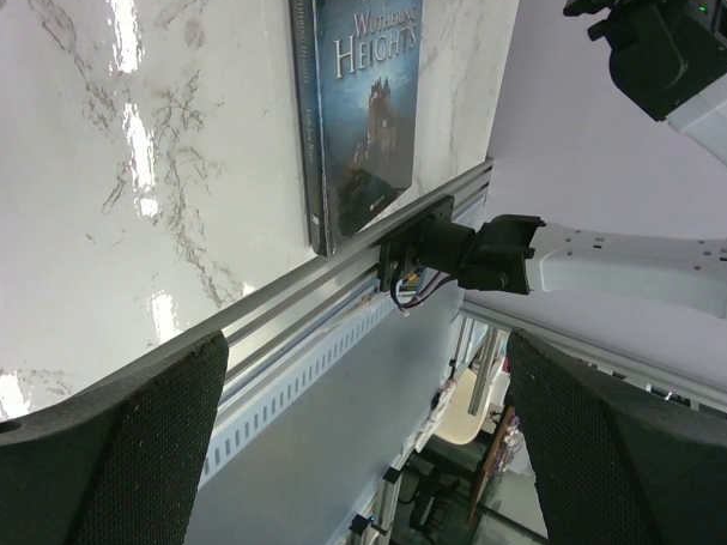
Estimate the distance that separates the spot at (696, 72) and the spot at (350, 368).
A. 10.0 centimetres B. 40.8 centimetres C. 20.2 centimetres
B
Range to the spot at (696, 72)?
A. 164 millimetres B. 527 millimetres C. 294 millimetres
C
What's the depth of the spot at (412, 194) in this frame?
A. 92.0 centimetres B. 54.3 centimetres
B
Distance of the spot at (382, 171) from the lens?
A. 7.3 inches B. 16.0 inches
B
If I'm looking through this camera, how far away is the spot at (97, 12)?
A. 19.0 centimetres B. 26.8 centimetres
A
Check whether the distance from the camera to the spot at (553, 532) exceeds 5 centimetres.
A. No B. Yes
B
